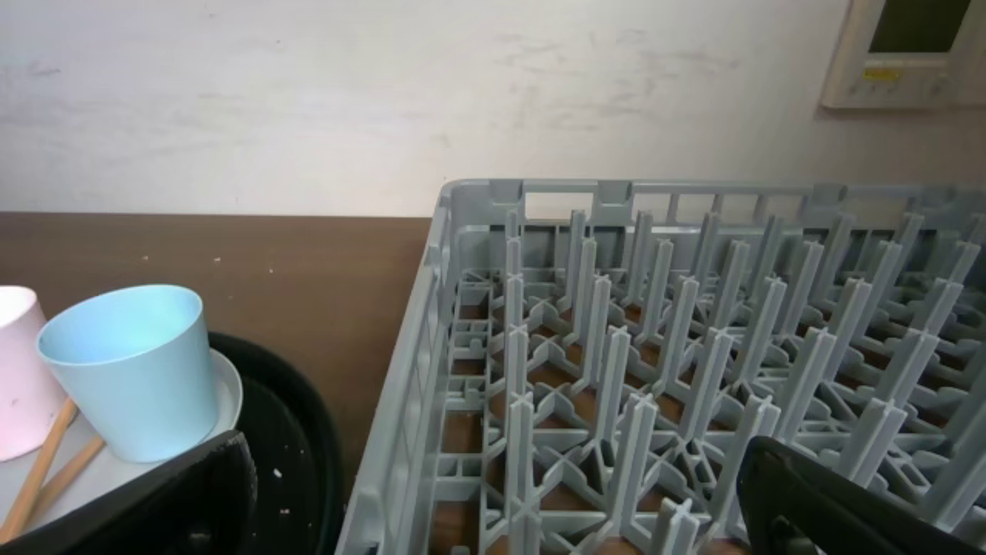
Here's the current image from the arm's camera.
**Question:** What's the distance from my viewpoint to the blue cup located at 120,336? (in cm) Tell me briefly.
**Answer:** The blue cup located at 120,336 appears at a camera distance of 29.8 cm.

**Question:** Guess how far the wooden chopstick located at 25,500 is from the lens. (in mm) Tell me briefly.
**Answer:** The distance from the camera to the wooden chopstick located at 25,500 is 245 mm.

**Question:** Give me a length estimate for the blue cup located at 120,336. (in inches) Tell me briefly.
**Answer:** At its longest, the blue cup located at 120,336 measures roughly 3.9 in.

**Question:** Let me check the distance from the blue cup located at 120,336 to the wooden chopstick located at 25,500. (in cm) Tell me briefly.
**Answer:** The blue cup located at 120,336 and the wooden chopstick located at 25,500 are 9.1 cm apart.

